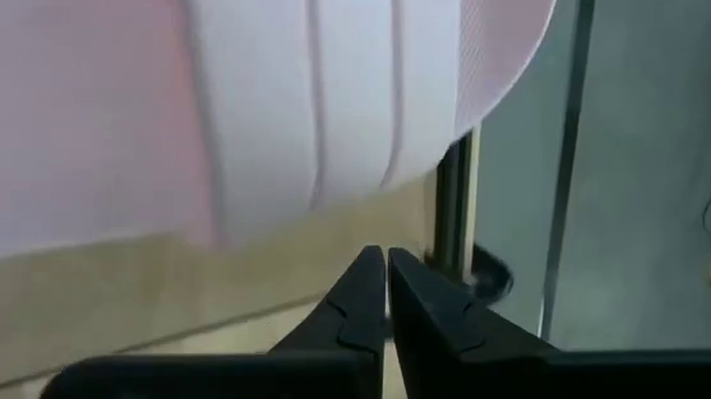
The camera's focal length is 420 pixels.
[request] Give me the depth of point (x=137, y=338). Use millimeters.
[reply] 294 mm
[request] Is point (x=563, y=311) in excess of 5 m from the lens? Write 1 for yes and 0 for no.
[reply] 0
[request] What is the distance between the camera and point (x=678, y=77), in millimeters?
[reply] 1806 mm
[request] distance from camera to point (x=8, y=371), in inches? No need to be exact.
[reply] 11 in
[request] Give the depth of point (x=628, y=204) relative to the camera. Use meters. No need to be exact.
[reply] 1.93 m
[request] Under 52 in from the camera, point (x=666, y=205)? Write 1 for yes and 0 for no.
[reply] 0
